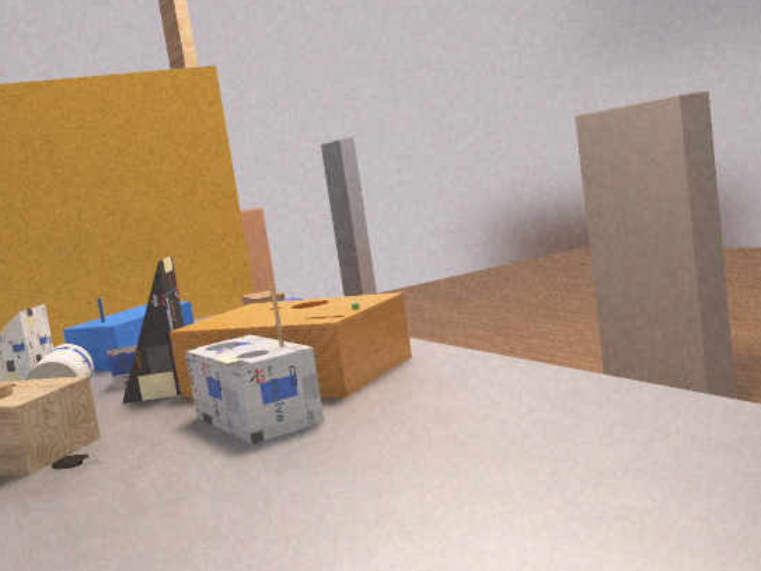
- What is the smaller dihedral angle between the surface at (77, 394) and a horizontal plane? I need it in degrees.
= 90
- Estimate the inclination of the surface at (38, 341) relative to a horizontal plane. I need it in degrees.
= 90
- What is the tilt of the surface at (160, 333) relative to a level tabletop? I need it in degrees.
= 90
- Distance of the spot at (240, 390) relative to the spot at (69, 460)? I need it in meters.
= 0.167
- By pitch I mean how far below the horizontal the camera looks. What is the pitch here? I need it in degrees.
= 7
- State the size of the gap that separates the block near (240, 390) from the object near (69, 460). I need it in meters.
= 0.106
